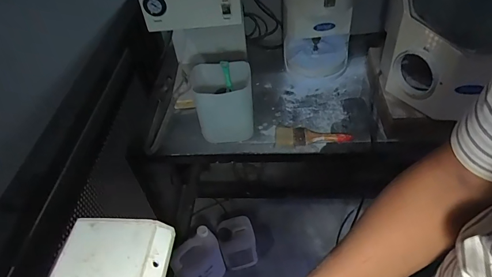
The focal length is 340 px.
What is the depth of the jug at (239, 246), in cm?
137.2
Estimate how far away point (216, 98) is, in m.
0.836
